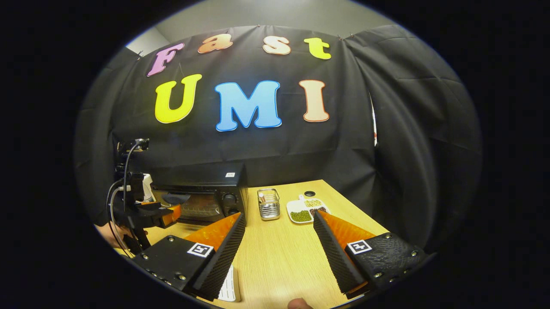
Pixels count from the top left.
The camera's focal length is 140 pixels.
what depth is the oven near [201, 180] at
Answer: ~38.2 cm
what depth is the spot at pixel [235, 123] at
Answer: ~64.6 cm
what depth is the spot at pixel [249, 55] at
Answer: ~58.1 cm
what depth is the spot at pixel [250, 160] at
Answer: ~69.2 cm
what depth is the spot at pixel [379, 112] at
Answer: ~63.2 cm
